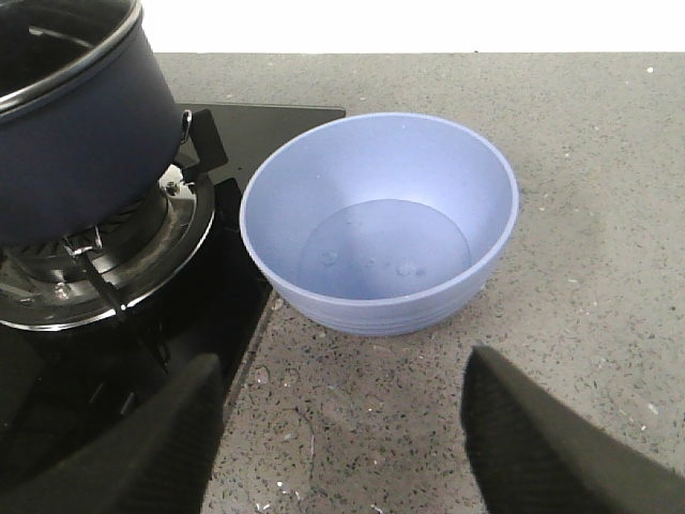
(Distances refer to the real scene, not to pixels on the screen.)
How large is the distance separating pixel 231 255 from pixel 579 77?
328mm

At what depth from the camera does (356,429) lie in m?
0.269

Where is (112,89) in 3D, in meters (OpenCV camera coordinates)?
(-0.119, -0.080, 0.270)

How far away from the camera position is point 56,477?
69mm

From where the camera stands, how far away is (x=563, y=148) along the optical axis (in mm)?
392

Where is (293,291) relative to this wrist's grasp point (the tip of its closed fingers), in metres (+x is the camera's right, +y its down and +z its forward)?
(-0.025, -0.011, 0.126)

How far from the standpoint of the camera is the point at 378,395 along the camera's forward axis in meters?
0.280

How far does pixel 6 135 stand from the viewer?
0.244 metres

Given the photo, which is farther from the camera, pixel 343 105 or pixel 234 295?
pixel 343 105

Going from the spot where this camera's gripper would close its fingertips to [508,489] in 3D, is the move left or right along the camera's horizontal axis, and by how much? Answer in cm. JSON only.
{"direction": "right", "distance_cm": 2.7}

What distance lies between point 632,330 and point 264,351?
20.4 cm

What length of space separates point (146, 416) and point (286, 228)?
24.0 centimetres

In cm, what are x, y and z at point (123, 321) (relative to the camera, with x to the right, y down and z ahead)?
(-13.9, 4.7, 32.9)

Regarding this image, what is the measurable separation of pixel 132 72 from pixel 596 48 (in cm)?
40.3

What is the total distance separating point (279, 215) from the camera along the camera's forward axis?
31.7cm

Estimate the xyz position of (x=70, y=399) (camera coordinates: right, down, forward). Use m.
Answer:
(-0.155, 0.086, 0.297)

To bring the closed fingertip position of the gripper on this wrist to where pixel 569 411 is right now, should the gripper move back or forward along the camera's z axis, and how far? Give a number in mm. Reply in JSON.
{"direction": "back", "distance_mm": 31}

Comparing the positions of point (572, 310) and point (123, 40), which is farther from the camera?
point (572, 310)

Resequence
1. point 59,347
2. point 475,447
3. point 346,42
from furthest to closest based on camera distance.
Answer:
1. point 346,42
2. point 59,347
3. point 475,447

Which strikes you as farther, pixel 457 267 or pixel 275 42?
pixel 275 42

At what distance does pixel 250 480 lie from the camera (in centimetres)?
26.0

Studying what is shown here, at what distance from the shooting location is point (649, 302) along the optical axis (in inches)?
11.65

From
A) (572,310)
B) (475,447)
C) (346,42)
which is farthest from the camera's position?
(346,42)

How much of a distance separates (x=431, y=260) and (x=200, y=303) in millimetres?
148

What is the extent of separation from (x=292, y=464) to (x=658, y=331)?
0.672ft

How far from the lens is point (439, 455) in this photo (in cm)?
25.5

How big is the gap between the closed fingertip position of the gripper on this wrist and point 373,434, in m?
0.163
